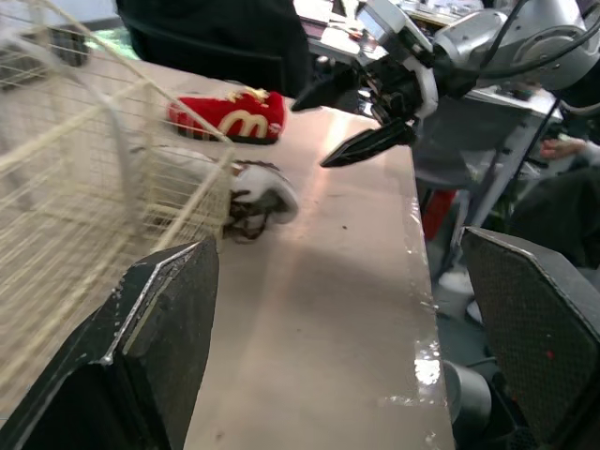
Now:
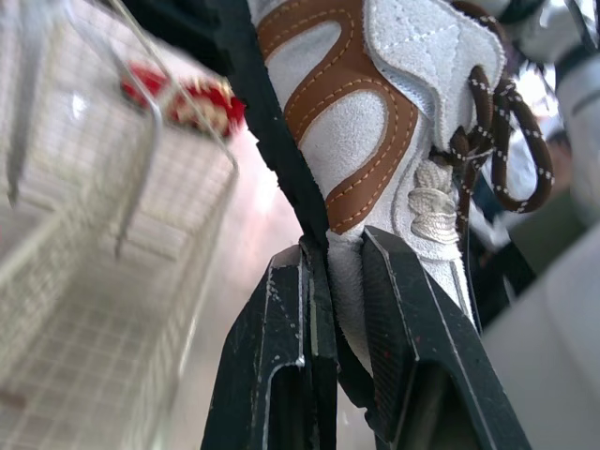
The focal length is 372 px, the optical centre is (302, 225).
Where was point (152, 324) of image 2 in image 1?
hidden
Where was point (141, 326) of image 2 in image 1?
hidden
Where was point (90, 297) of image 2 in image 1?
hidden
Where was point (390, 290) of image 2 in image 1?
on the gripper
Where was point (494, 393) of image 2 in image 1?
on the gripper
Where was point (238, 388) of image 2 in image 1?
on the gripper
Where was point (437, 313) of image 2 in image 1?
on the gripper
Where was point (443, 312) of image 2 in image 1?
on the gripper
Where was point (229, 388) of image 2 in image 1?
on the gripper
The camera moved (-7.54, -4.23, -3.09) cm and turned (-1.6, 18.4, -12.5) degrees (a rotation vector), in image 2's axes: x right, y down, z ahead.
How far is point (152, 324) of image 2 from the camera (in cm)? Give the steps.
Match in image 1: hidden, so can't triangulate
Depth ≈ 26.7 cm
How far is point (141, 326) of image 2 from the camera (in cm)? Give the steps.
Match in image 1: hidden, so can't triangulate
Depth ≈ 26.1 cm
